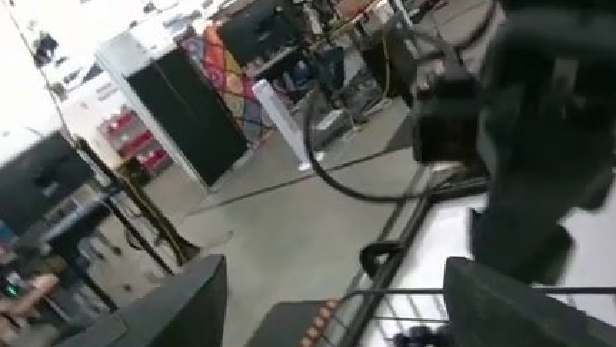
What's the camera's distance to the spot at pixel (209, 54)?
roughly 469.4 centimetres
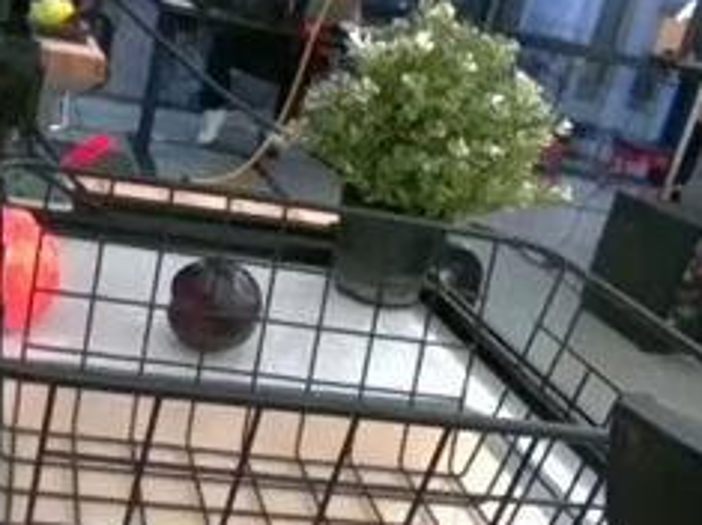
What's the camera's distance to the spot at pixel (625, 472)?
roughly 10.6 centimetres
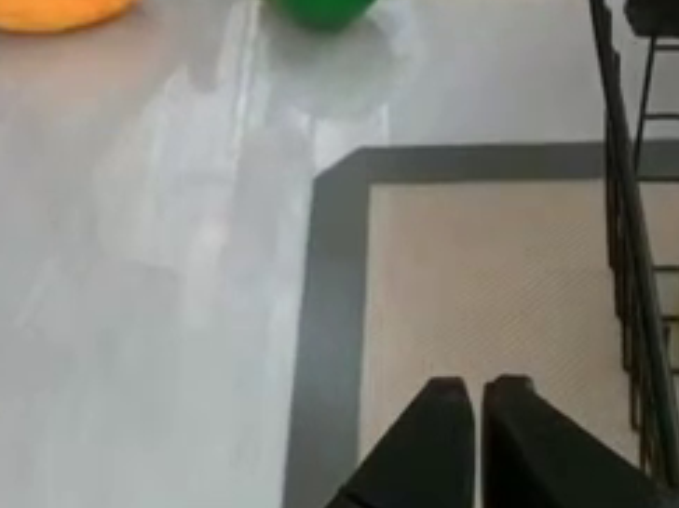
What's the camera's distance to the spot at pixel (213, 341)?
roughly 36.3 centimetres
